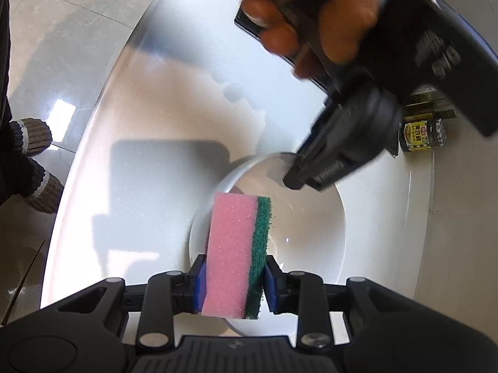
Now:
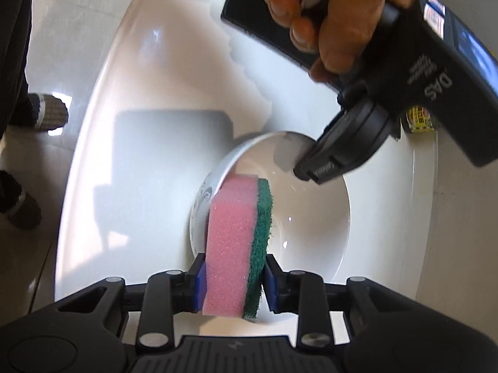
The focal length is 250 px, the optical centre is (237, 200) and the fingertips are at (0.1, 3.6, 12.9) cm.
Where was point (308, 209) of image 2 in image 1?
[305, 226]
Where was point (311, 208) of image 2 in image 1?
[308, 223]
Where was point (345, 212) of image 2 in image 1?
[342, 224]
